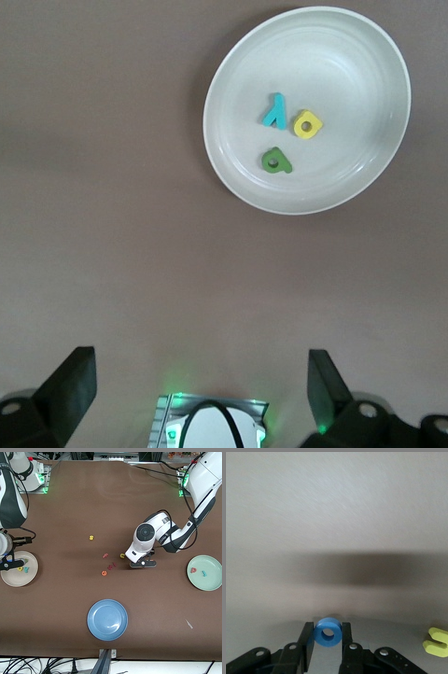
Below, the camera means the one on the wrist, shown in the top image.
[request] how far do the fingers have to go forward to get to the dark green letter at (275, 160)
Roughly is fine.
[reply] 0.23 meters
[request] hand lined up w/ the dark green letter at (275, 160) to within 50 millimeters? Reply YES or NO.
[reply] NO
